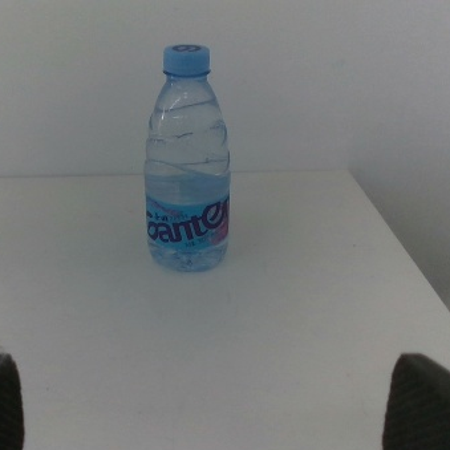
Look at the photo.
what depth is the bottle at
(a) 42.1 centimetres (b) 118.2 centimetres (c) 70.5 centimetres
a

